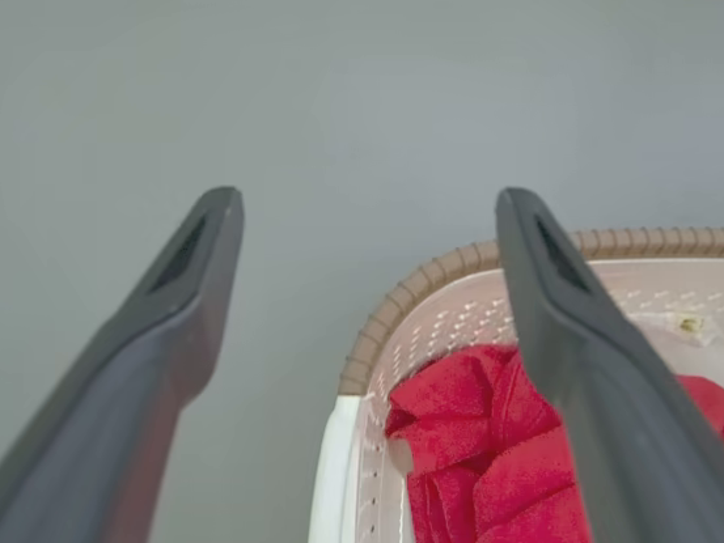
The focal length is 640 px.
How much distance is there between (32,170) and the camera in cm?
38.1

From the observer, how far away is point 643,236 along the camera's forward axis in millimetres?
241

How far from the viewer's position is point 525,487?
11.73 inches

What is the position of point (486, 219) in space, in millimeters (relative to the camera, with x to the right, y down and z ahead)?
(75, -32, 387)

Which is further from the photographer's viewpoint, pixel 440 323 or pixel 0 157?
pixel 0 157

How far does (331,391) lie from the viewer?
0.36 metres

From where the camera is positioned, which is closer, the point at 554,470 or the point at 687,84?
the point at 554,470

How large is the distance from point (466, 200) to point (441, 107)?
2.60 inches

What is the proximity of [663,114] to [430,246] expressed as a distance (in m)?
0.18

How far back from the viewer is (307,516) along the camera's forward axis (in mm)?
341

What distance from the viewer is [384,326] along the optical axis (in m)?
0.22

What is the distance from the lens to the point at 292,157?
0.39m

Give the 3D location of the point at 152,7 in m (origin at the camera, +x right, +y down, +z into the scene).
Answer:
(-0.145, -0.182, 0.416)

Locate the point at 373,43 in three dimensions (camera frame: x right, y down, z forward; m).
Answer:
(0.008, -0.155, 0.417)

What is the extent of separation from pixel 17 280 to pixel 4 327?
1.07 inches

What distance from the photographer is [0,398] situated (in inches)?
13.67

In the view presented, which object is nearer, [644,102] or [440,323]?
[440,323]

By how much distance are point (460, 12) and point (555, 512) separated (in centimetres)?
31.4

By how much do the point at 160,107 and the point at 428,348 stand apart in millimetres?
230

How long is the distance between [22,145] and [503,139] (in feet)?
1.00

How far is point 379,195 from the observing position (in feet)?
1.27
